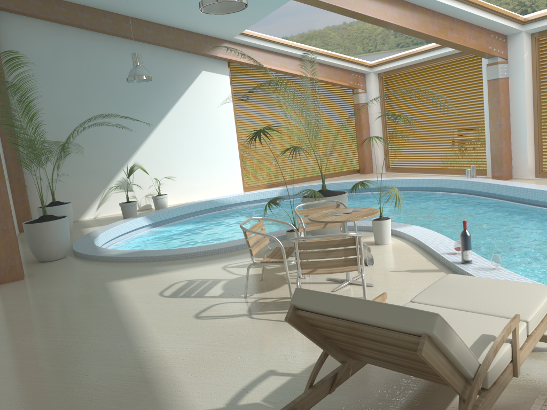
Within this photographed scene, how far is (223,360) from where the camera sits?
11.3 ft

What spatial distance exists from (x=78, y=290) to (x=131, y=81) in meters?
5.28

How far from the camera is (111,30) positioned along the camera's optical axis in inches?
445

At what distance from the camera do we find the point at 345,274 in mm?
5102

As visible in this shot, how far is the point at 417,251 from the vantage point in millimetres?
5683

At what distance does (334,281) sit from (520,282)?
2085mm

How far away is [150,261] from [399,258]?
342 cm

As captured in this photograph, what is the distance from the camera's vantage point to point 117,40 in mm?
11680

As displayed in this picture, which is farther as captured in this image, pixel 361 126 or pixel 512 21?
pixel 361 126

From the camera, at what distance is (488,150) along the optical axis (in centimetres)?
1090

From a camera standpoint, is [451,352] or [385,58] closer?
[451,352]

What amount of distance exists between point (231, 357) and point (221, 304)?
1.16m

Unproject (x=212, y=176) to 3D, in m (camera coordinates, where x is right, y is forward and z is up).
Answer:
(-1.67, 13.04, 0.77)

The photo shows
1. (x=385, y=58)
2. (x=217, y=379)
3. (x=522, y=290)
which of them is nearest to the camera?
(x=522, y=290)

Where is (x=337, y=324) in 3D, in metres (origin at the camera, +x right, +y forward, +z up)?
(0.27, 2.01, -0.51)

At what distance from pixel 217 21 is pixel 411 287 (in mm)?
8769

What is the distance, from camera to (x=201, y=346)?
3.73 metres

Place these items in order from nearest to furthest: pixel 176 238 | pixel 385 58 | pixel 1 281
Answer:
pixel 1 281, pixel 176 238, pixel 385 58

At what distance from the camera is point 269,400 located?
2862 mm

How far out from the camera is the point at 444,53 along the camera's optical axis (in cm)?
1164

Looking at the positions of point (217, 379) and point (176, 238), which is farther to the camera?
point (176, 238)

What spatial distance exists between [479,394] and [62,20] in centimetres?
1161

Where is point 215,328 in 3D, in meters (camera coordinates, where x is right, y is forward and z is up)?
(-0.50, 4.05, -1.05)
